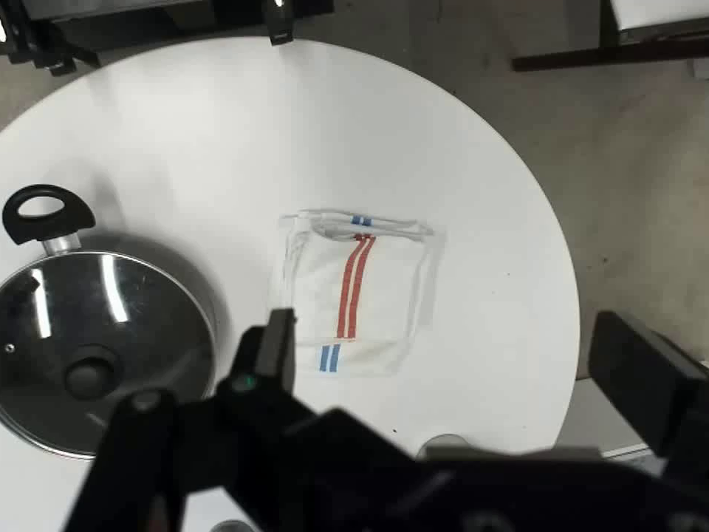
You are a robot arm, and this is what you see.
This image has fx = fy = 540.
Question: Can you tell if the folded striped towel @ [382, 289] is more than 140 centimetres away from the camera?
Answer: Nope.

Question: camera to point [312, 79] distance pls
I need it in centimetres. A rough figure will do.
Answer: 62 centimetres.

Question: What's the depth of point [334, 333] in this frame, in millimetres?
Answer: 669 millimetres.

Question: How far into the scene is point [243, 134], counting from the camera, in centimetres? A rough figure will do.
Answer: 63 centimetres.

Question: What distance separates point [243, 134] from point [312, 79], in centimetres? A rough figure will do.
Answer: 10 centimetres.

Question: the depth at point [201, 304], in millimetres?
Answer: 592 millimetres.

